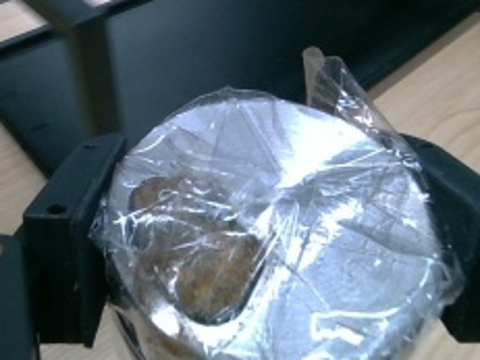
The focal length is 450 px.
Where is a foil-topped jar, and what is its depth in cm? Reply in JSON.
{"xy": [267, 236], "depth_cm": 6.8}
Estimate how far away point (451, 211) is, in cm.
7.6
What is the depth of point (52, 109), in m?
0.312
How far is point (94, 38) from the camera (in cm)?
13.8
